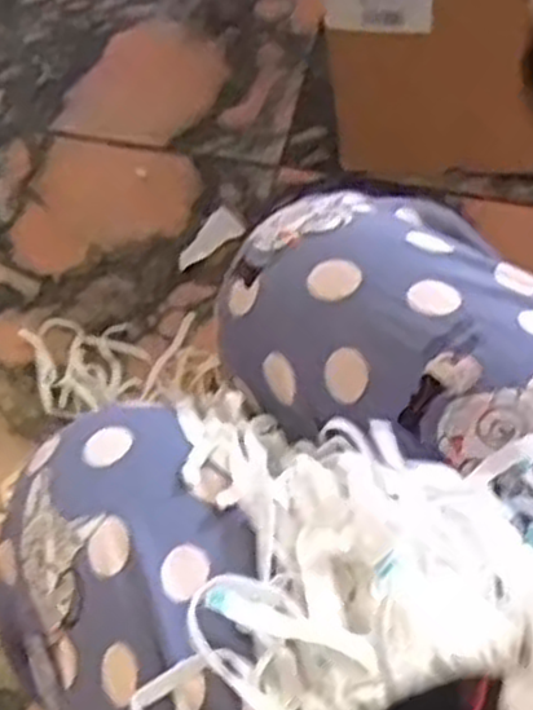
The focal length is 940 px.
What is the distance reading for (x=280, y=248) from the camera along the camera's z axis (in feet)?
1.274

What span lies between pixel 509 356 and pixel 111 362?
57.7cm

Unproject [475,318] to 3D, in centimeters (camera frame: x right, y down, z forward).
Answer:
(8.1, -1.4, 36.2)

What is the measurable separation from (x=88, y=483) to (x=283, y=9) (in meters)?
0.821

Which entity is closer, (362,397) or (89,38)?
(362,397)

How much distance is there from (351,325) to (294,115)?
2.258 ft

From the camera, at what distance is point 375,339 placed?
36.2 cm

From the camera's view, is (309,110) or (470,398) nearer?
(470,398)

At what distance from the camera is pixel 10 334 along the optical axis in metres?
0.936

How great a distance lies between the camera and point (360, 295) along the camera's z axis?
1.205ft

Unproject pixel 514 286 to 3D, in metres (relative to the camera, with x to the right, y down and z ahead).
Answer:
(0.101, -0.028, 0.382)

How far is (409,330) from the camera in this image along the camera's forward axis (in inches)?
14.19

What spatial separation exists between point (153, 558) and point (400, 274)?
144 millimetres

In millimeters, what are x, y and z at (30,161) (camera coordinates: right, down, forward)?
(-237, -193, 1022)

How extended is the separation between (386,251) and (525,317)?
0.061 m

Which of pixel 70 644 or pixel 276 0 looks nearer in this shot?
pixel 70 644

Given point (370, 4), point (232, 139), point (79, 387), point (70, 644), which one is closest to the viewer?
point (70, 644)

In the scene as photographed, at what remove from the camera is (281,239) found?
39.2 cm

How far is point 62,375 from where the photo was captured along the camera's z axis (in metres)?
0.898

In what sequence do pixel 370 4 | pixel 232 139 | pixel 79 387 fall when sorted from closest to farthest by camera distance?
pixel 370 4 < pixel 79 387 < pixel 232 139

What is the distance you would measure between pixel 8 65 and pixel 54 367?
367 millimetres

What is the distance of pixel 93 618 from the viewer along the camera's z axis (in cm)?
33.7

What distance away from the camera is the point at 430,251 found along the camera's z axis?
0.381 meters
